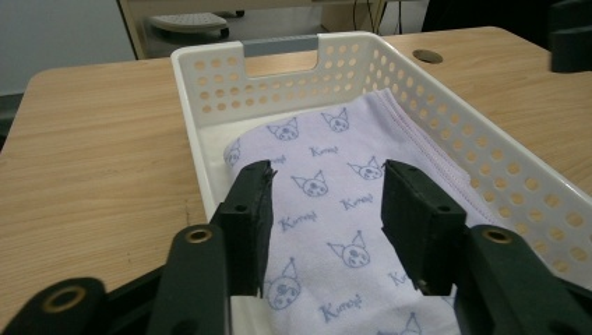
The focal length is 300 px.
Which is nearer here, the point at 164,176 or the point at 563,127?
the point at 164,176

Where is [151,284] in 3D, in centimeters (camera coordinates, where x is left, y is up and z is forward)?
(3.2, -2.6, 6.6)

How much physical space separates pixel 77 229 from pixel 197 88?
0.155m

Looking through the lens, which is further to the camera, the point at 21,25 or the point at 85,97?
the point at 21,25

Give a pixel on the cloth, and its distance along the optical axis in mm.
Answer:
[328, 140], 270 mm

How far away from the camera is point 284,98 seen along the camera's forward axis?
0.334m

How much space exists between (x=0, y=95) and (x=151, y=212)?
1.401 m

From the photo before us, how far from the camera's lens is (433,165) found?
262 mm

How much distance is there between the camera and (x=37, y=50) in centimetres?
108.1

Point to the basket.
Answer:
(210,63)

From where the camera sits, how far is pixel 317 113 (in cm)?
28.6

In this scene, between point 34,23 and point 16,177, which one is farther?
point 34,23

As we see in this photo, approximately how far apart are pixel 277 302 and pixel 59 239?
0.171 m

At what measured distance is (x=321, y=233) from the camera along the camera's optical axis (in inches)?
8.19

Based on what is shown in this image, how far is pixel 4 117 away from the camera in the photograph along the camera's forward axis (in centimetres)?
116.2

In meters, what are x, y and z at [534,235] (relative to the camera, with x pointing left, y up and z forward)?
(-0.162, -0.046, 0.204)

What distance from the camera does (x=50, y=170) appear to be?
0.266 metres

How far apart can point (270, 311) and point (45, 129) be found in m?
0.295

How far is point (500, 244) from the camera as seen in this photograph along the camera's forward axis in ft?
0.207
